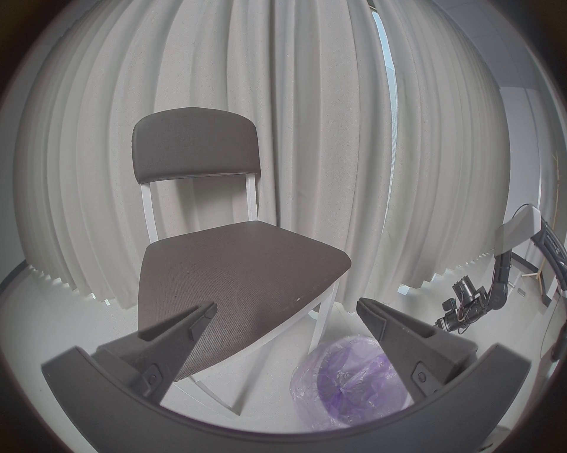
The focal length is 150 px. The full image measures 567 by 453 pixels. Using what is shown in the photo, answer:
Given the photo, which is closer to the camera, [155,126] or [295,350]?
[155,126]

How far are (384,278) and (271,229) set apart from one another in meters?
0.541

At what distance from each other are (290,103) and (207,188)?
38.8 centimetres

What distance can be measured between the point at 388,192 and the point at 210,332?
0.580m

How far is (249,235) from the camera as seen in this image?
400 millimetres

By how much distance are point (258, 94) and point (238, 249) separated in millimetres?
468

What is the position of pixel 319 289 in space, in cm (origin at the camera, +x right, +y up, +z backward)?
(5.8, -9.6, -22.4)

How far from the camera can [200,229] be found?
53.8 centimetres

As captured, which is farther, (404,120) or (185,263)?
(404,120)

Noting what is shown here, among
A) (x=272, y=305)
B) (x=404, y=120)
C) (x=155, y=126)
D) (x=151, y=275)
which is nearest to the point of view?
(x=272, y=305)

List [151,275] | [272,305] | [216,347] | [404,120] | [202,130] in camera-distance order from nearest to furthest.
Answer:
[216,347]
[272,305]
[151,275]
[202,130]
[404,120]

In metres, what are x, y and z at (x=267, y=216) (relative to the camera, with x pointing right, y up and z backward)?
(-0.050, 0.037, -0.526)

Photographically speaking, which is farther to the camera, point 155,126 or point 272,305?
point 155,126

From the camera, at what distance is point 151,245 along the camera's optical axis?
1.055 ft

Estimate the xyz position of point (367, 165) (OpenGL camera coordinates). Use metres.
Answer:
(0.293, 0.215, -0.464)

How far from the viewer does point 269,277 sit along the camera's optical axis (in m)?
0.227

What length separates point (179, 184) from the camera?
466mm

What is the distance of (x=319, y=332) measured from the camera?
0.388 m

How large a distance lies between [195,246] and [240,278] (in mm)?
171

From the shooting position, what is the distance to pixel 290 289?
208mm

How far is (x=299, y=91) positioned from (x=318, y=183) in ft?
1.003

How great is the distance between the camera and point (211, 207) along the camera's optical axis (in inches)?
21.25

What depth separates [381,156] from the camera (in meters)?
0.421
